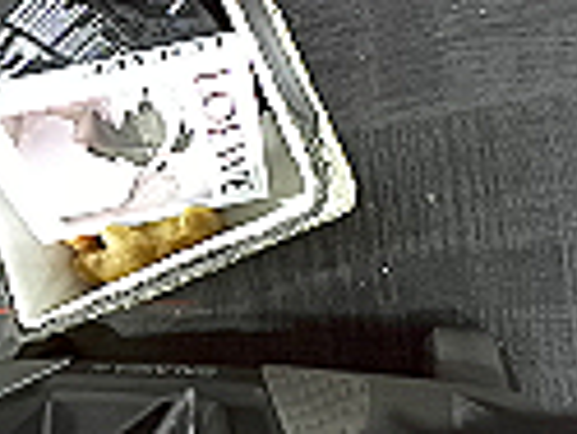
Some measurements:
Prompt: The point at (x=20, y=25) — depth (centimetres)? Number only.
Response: 32.9

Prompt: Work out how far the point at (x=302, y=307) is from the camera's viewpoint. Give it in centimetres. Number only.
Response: 52.3

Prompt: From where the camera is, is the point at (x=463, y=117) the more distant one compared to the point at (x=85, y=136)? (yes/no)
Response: Yes

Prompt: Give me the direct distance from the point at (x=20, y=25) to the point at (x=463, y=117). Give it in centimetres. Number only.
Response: 44.5

